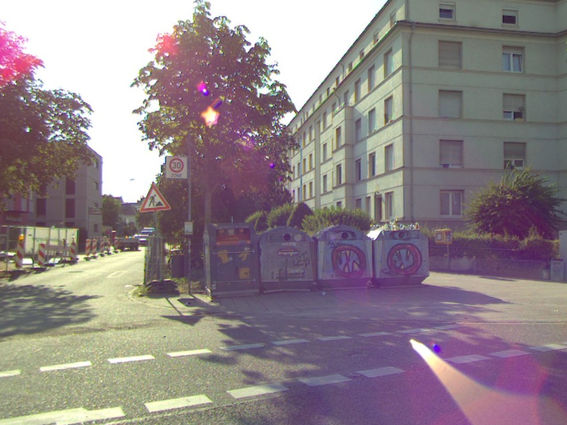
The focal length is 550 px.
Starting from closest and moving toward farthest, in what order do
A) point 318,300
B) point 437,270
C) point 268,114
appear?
point 318,300 → point 268,114 → point 437,270

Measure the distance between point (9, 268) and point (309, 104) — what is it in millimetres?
43442

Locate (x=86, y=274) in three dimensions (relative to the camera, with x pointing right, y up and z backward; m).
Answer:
(-7.30, -2.21, -20.91)

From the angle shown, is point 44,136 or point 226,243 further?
point 44,136

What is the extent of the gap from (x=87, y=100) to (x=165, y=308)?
16690 millimetres

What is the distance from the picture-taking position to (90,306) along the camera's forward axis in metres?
11.6

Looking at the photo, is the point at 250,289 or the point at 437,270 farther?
the point at 437,270

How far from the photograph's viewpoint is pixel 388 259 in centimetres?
1434

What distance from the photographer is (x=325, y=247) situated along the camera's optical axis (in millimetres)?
14174

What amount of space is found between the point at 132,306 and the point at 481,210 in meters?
15.4

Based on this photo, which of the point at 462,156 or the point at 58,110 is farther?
the point at 462,156

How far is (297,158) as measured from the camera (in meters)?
66.6

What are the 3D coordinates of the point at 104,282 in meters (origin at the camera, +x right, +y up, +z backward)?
(-5.67, -2.14, -17.75)

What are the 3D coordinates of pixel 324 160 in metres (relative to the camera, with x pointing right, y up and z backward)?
(4.04, 4.85, -52.87)

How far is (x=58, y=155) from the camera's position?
26.5m

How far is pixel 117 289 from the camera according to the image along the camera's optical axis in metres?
15.7

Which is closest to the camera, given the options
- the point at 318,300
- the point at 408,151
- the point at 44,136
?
the point at 318,300

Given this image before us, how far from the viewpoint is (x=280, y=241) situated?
1398 cm

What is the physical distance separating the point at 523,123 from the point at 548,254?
20960mm

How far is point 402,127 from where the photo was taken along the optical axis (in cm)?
3303

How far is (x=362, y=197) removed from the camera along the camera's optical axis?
40.6 meters

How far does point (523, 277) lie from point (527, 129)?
2226cm

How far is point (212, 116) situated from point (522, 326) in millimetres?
11058
